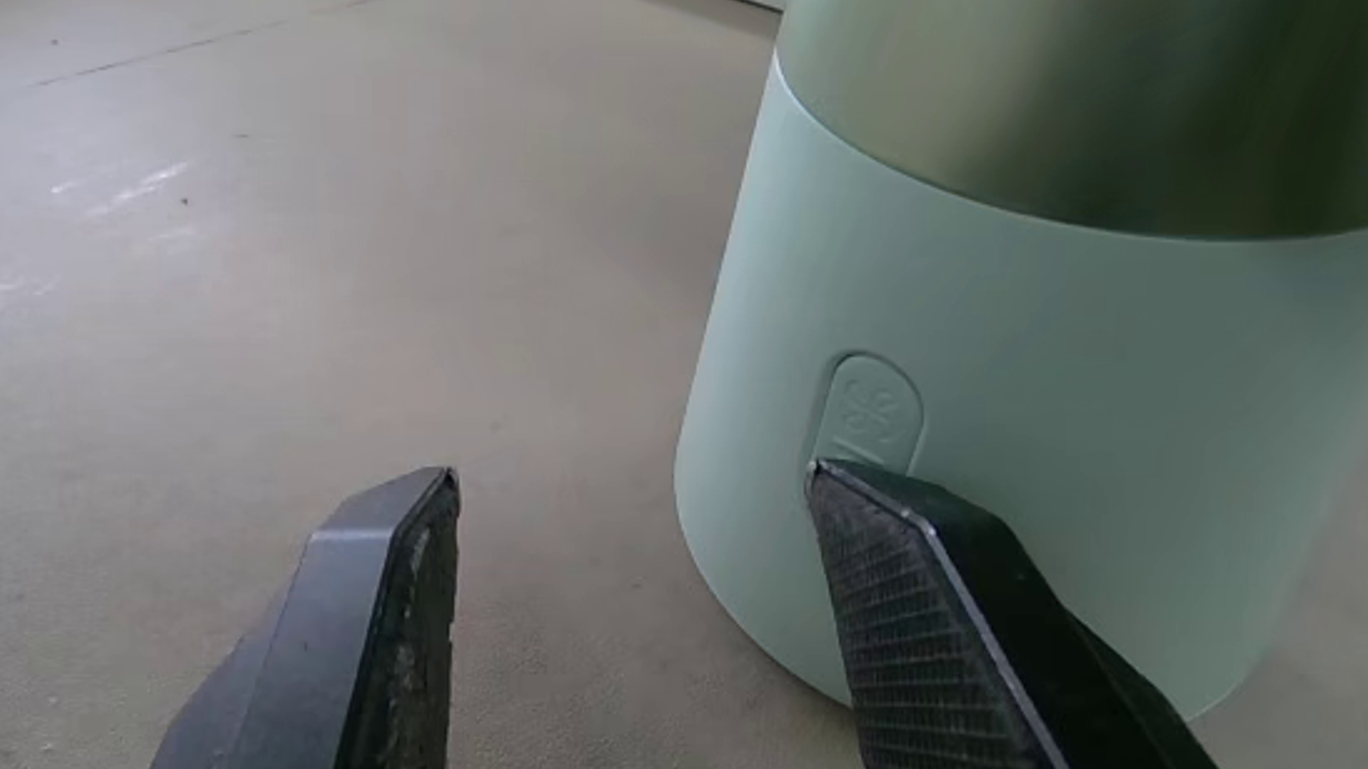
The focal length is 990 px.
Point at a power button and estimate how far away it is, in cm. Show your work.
Location: (872, 413)
Opposite edges: (827, 404), (923, 423)
Size in the image = √((923 − 827)² + (423 − 404)²) = 98 px
Physical size ≈ 1.0 cm
Distance = focal length × physical size ÷ size in the image = 990 × 1.0 ÷ 98 = 10.1 cm
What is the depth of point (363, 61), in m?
0.26
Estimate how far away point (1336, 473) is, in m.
0.10
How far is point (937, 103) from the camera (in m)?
0.09
